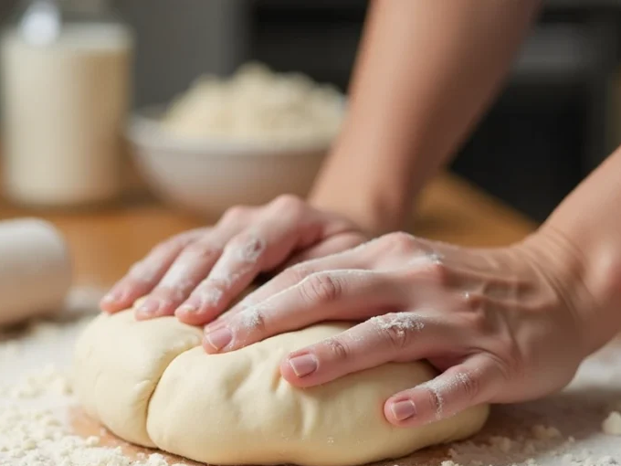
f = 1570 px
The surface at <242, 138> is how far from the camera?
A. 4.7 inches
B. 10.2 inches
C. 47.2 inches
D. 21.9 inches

C. 47.2 inches

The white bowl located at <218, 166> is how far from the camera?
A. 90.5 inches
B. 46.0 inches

B. 46.0 inches

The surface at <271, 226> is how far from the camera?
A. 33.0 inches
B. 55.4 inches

A. 33.0 inches

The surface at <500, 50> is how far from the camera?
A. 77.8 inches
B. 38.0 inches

B. 38.0 inches

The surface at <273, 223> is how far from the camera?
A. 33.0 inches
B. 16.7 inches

A. 33.0 inches

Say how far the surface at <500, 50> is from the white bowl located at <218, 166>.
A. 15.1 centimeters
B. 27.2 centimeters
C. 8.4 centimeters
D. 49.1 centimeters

B. 27.2 centimeters

